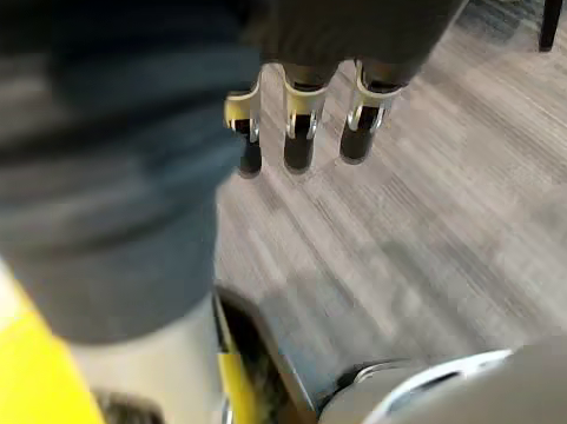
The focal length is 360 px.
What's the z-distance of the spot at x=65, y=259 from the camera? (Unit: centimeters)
The spot at x=65, y=259 sits about 4.8cm away.
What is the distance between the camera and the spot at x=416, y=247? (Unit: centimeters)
About 58.0cm.
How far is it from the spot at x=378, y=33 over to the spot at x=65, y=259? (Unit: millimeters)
About 66mm apart.
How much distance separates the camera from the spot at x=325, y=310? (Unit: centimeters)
Its depth is about 60.3cm.
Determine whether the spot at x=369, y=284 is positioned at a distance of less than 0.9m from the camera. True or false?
True
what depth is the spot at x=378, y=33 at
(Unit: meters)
I'd estimate 0.069m.
